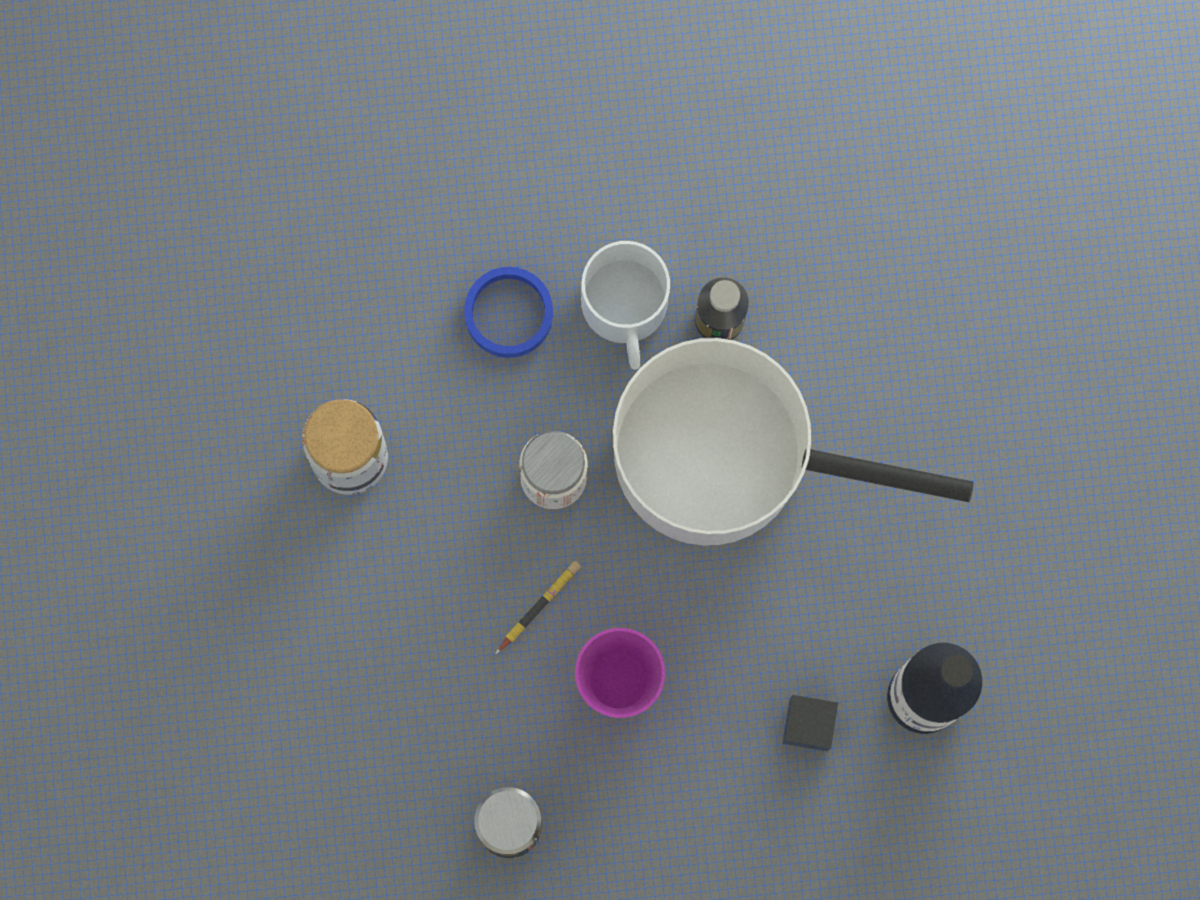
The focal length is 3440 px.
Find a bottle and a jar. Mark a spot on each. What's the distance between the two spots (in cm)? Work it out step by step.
Bottle: pixel (934, 688), depth: about 330.8 cm
Jar: pixel (553, 469), depth: about 346.4 cm
Difference in the image plane: about 42.5 cm
Depth difference = 346.4 - 330.8 = 15.6 cm
Straight-line distance = sqrt(difference in the image plane^2 + depth difference^2) = sqrt(42.5^2 + 15.6^2) = 45.3 cm
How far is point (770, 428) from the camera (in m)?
3.577
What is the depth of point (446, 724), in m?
3.530
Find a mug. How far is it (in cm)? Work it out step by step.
Location: (625, 294)
Opposite edges: (602, 336), (647, 247)
Span in the image = sqrt((647 - 602)^2 + (336 - 247)^2) = 100 px
Actual span: about 10.3 cm
Depth = focal length * actual span / span in the image = 3440 * 10.3 / 100 = 354.3 cm
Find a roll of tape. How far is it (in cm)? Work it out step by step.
Location: (514, 275)
Opposite edges: (508, 267), (508, 357)
Span in the image = 357 - 267 = 90 px
Actual span: about 9.5 cm
Depth = focal length * actual span / span in the image = 3440 * 9.5 / 90 = 363.1 cm
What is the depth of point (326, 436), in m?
3.427
